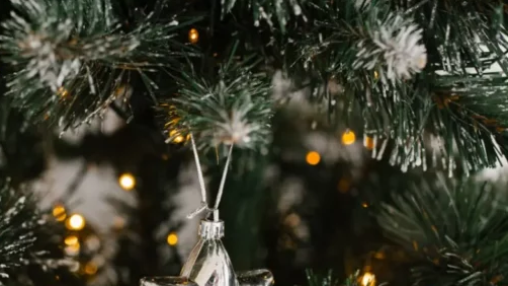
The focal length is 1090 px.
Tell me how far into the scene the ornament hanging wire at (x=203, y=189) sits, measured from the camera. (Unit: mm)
494 mm
